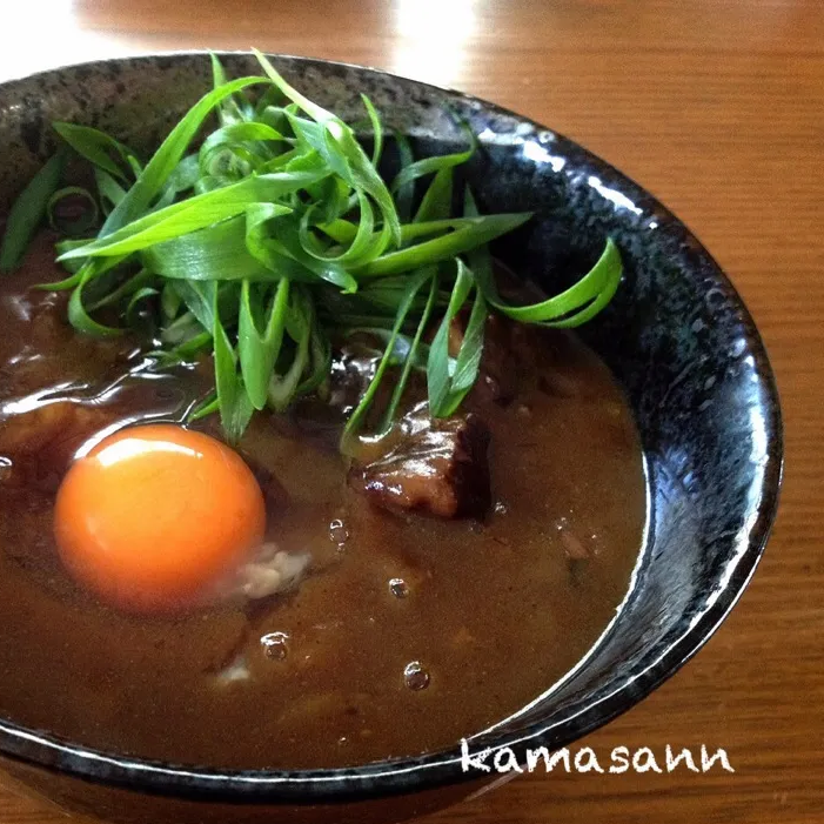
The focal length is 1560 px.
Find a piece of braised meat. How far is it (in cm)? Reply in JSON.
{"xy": [431, 467], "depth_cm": 27.4}
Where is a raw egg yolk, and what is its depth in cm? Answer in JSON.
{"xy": [156, 517], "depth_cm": 26.9}
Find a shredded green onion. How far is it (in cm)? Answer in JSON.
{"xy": [285, 250], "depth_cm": 28.5}
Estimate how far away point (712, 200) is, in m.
0.377
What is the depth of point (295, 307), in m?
0.288
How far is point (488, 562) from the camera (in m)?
0.273
